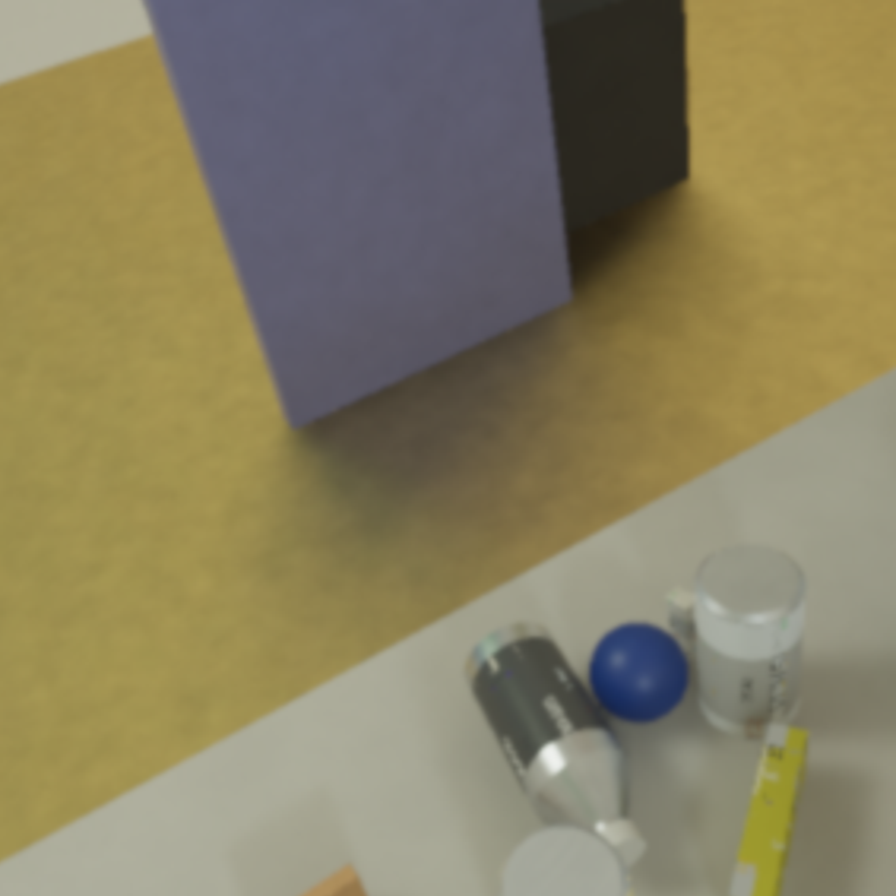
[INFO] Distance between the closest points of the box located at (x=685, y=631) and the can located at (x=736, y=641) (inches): 0.7 inches
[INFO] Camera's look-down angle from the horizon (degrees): 39 deg
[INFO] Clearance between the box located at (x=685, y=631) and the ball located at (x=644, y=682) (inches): 0.6 inches
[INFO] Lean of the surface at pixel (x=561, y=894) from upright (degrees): 90 deg
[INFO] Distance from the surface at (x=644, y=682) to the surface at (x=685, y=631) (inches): 2.8 inches
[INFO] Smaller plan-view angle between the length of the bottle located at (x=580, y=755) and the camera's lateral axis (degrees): 69 deg
